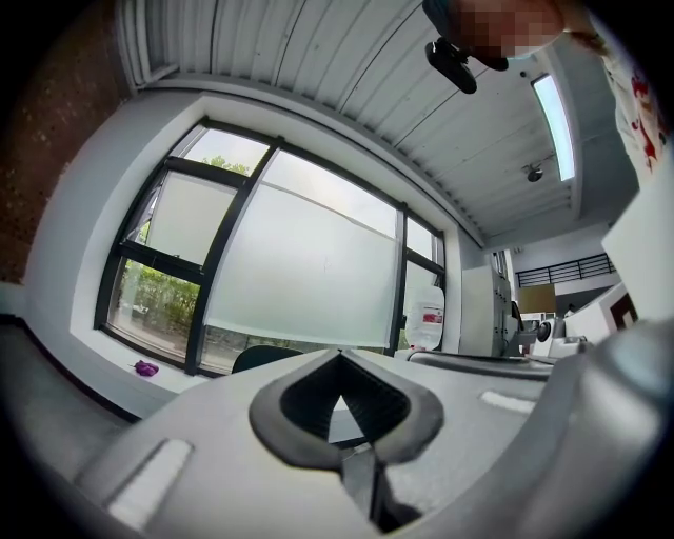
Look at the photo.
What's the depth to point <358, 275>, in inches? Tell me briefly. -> From the lens, point <358, 275> is about 57.7 inches away.
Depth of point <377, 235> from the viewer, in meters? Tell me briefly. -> Measured from the camera, point <377, 235> is 1.663 meters away.
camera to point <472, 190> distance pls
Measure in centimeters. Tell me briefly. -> Relative to the camera, point <472, 190> sits at a depth of 165.7 centimeters.
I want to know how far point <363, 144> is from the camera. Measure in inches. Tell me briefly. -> In this image, the depth of point <363, 144> is roughly 53.1 inches.
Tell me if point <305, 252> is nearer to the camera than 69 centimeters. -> No.
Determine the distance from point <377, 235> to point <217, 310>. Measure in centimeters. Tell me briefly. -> Point <377, 235> and point <217, 310> sit about 159.1 centimeters from each other.
